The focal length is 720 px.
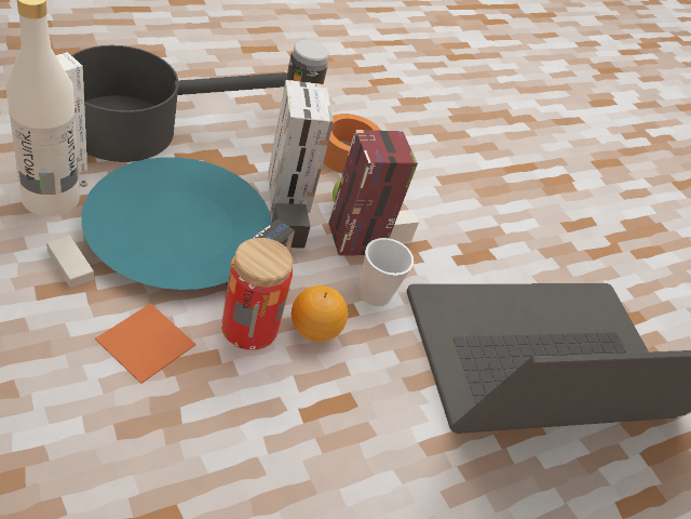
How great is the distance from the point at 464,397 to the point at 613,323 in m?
0.302

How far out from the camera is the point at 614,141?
144.5 cm

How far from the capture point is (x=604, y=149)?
1.414 m

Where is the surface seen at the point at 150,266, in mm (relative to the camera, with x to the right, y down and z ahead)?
(-259, 9, 951)

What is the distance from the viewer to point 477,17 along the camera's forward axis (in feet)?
5.518

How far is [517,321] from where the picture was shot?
40.46 inches

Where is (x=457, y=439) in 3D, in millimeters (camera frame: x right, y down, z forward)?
(138, 222, 885)

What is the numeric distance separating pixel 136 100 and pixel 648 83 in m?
1.148

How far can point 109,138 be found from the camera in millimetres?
1050

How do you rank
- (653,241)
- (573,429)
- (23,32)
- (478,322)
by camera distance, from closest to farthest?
(23,32) → (573,429) → (478,322) → (653,241)

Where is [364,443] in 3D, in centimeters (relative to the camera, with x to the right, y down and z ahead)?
(2.2, 21.9, 85.2)

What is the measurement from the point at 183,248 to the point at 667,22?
1555 millimetres

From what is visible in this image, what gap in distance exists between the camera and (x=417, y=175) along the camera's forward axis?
1225 millimetres

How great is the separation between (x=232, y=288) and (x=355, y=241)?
0.255 meters

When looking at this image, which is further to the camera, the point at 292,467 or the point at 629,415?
the point at 629,415

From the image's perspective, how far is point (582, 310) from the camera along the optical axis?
3.519 ft

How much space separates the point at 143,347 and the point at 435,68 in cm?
89.9

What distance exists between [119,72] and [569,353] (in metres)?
0.818

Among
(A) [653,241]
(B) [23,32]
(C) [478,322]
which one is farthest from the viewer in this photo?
(A) [653,241]

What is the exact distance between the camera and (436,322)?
0.992 meters

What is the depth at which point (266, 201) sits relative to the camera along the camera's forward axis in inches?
43.21

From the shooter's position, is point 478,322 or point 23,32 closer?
point 23,32

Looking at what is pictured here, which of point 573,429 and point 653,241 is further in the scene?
point 653,241
